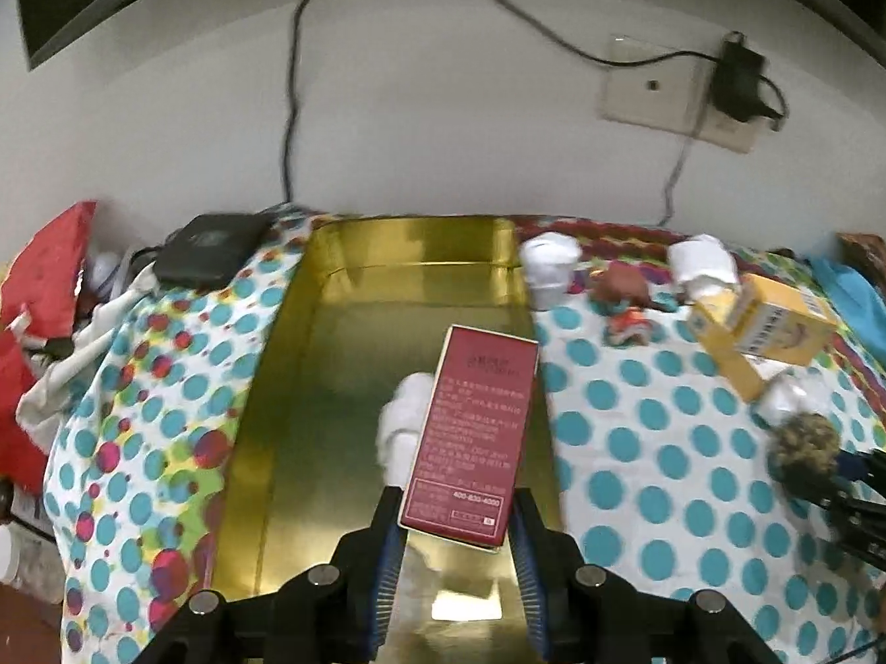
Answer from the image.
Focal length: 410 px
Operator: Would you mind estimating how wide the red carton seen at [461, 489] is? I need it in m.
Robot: around 0.028 m
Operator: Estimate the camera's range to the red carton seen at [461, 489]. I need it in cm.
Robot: around 10.5 cm
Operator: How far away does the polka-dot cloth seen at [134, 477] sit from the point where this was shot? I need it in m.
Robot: around 0.218 m
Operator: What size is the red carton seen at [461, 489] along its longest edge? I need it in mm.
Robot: around 62 mm
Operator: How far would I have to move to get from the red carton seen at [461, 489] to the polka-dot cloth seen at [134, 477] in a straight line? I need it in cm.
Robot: around 26.1 cm
